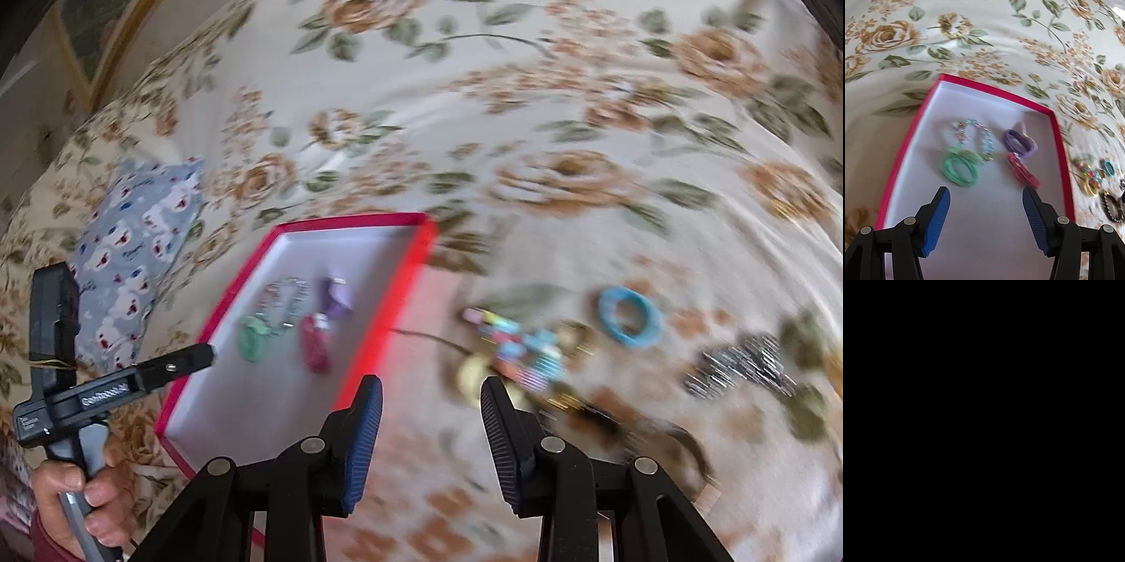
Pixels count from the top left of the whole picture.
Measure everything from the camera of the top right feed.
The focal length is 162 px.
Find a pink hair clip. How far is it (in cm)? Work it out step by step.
Position in the image: (1023, 172)
Edge pixels: (1006, 155), (1035, 188)
Size in pixels = sqrt((1035 - 1006)^2 + (188 - 155)^2) = 44 px
True size: about 5.8 cm
Depth = focal length * true size / size in pixels = 162 * 5.8 / 44 = 21.4 cm
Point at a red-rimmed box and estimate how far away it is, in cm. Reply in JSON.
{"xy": [900, 157], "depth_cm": 14.7}
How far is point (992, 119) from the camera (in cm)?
25.0
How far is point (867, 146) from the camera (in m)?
0.17
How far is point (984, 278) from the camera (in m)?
0.13
